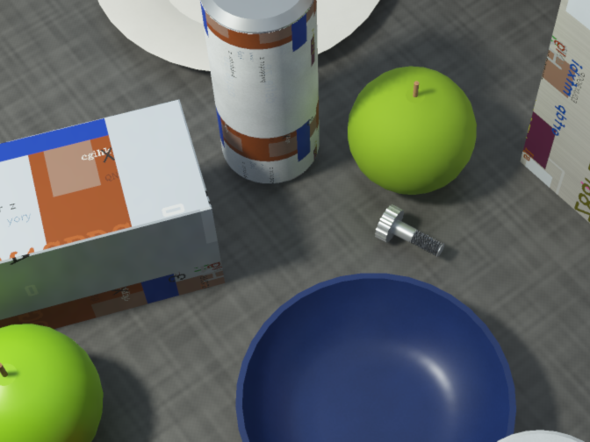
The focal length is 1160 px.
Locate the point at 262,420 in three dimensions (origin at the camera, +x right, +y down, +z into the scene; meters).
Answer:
(-0.015, 0.093, 0.539)

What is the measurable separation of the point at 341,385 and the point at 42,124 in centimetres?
22.8

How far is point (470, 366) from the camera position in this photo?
1.809 feet

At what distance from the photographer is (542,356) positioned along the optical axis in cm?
57.0

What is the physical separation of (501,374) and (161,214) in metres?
0.173

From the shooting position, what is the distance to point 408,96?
57.6 centimetres

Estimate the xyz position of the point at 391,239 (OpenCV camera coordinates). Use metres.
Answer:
(0.050, 0.010, 0.606)

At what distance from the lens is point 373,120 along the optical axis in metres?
0.578

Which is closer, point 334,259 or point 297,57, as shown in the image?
point 297,57

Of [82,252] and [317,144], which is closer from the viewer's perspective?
[82,252]

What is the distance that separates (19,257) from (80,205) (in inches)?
1.42

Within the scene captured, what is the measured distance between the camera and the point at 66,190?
53.7 cm

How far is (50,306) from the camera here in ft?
1.851

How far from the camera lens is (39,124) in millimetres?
649

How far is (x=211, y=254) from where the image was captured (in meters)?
0.566

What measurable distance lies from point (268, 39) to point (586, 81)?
0.149m

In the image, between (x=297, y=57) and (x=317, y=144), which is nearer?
(x=297, y=57)
